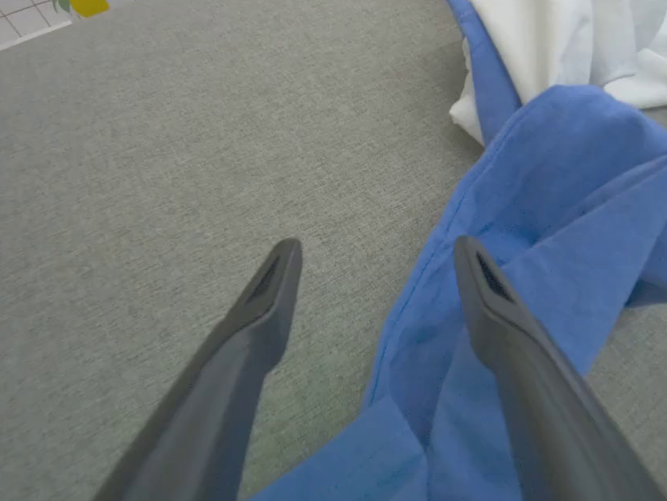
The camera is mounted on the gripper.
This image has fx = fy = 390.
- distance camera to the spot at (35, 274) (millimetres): 166
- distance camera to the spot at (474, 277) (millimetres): 88
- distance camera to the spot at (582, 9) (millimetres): 149
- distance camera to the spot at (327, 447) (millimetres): 122
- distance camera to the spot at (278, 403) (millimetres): 138
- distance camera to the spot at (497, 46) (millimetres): 155
